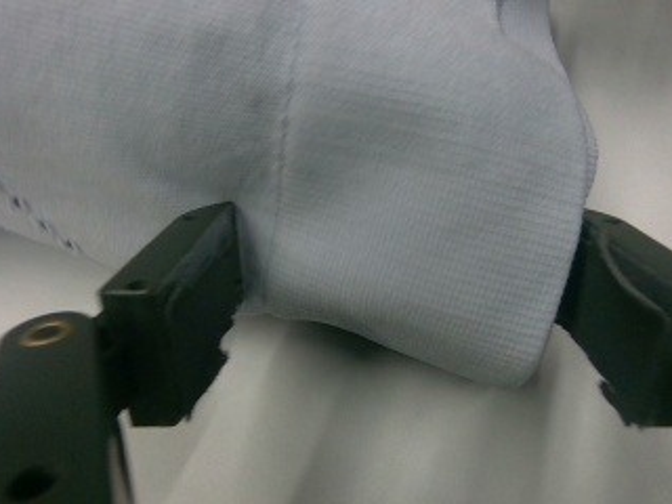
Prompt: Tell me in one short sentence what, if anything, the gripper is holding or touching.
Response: The gripper's jaws are around a piece of light grey-blue fabric, touching it.

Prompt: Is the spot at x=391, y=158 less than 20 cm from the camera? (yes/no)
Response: Yes.

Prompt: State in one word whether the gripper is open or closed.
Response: Open

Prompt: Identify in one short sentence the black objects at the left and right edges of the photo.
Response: They are the jaws of the gripper.

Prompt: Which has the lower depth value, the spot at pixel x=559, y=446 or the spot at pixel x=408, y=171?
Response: The spot at pixel x=408, y=171.

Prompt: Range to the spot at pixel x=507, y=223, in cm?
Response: Approx. 8.9 cm.

